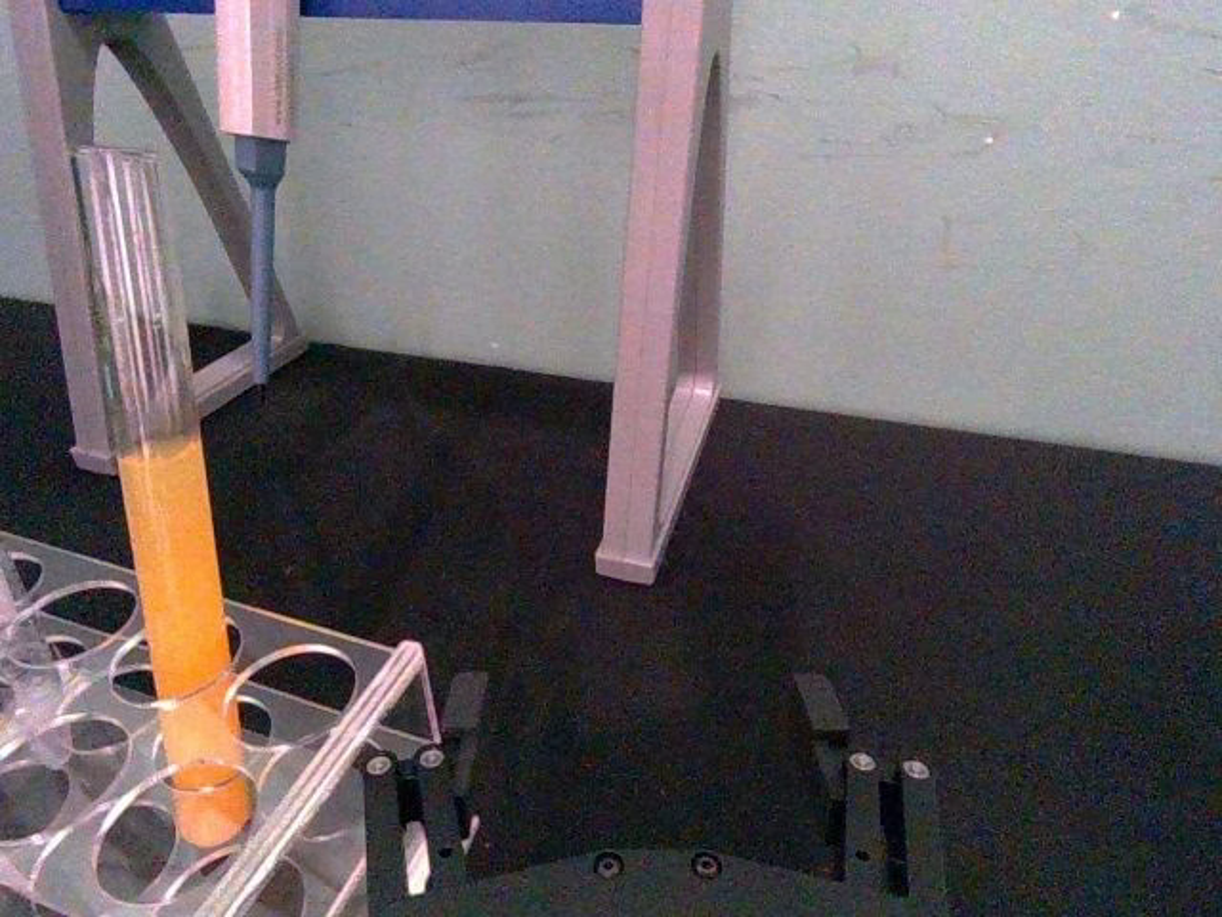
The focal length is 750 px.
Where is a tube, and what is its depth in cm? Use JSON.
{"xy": [168, 554], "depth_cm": 18.2}
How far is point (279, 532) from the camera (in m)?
0.34
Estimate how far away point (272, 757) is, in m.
0.18
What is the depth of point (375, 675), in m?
0.18
